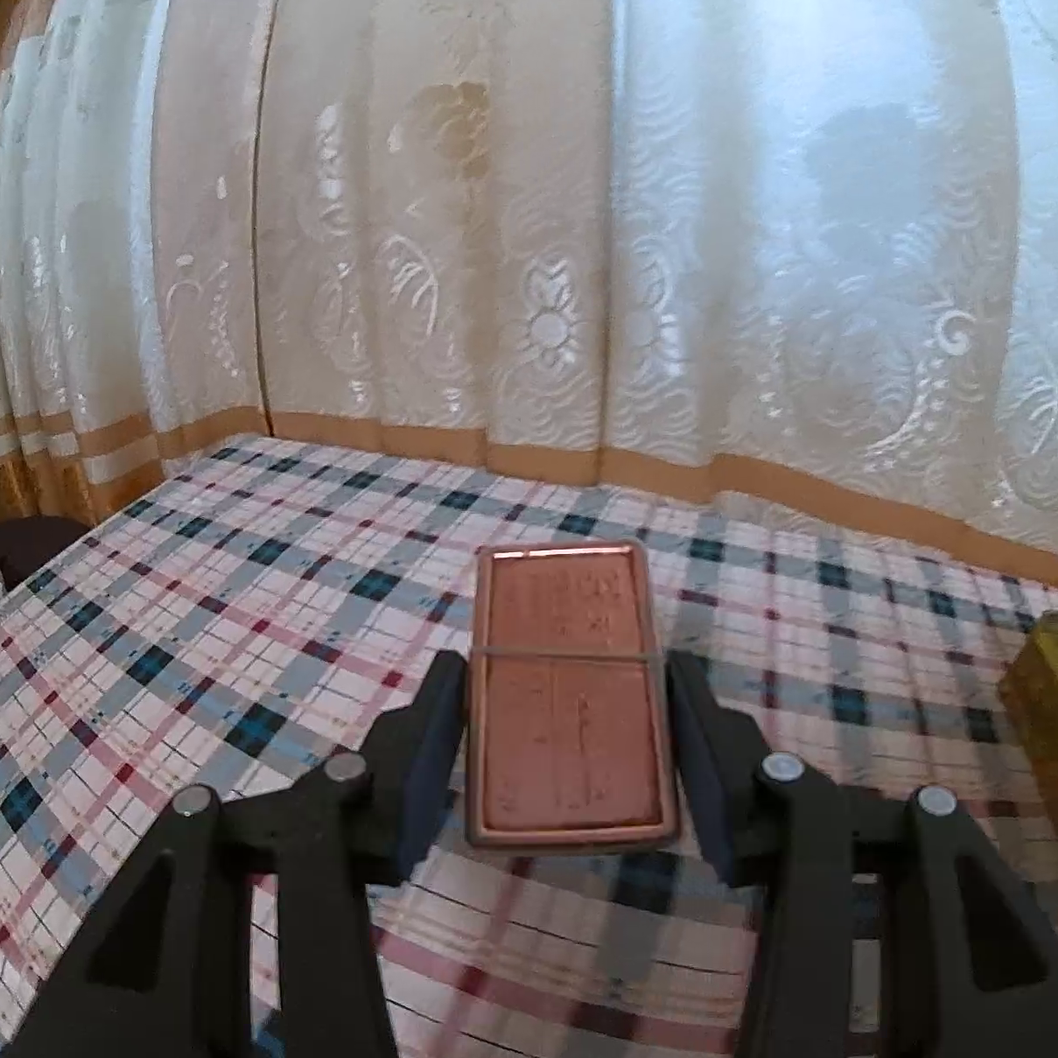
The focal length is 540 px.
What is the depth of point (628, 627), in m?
0.116
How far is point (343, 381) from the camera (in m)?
0.400
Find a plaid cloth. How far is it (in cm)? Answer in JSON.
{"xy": [231, 633], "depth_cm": 23.3}
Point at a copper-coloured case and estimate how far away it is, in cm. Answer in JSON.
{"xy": [567, 704], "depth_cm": 10.4}
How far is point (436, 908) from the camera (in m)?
0.137
